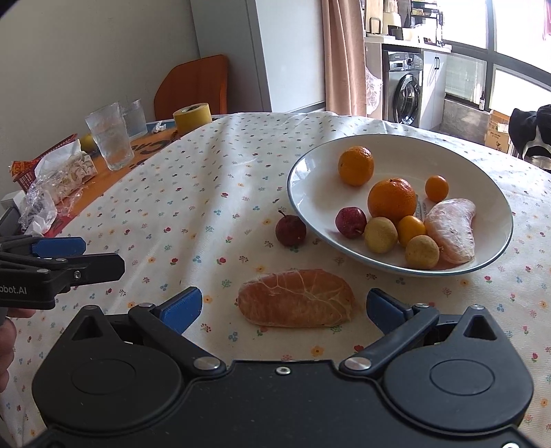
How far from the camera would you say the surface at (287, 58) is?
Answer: Around 0.873 m
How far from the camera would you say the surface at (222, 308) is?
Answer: Around 0.173 m
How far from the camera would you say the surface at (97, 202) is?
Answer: Around 0.312 m
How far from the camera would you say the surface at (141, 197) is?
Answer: Around 0.308 m
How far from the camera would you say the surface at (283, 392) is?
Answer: Around 0.048 m
